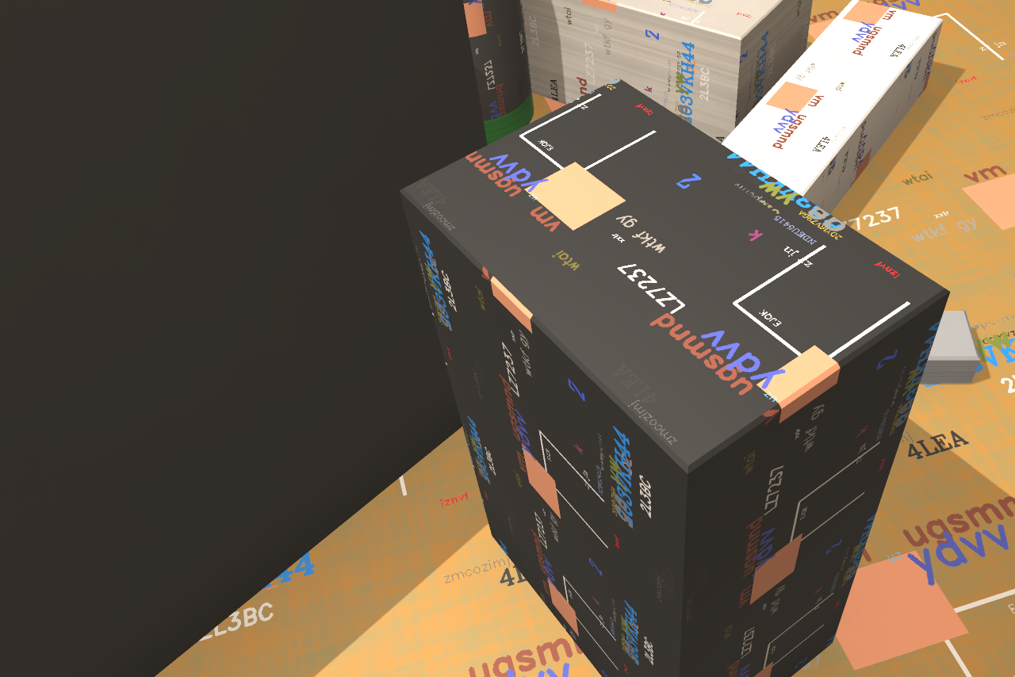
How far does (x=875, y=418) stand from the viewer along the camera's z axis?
19.1cm

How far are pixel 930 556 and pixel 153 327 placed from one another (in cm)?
25.2

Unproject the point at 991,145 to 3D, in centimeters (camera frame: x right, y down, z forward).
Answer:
(22.7, -9.1, 43.6)

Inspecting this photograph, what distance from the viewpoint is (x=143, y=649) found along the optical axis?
0.30 metres

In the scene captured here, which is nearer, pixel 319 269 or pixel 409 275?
pixel 319 269

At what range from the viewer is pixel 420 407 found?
0.34m

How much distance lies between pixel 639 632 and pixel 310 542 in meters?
0.15

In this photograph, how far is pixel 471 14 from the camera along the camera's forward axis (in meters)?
0.43

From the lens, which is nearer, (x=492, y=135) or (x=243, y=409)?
(x=243, y=409)

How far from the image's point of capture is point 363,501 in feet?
1.13

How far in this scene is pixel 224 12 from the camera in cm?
21.0

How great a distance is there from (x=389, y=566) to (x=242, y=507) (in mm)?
59

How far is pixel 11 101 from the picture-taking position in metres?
0.19

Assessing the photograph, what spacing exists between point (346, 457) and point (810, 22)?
0.37 m

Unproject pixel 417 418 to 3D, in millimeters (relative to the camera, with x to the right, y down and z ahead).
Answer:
(-33, 29, 341)

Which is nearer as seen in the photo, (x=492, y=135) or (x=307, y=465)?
(x=307, y=465)

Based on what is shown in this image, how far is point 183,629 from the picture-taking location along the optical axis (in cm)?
30.9

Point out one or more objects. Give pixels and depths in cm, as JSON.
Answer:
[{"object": "box", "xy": [669, 383], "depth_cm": 16.6}]
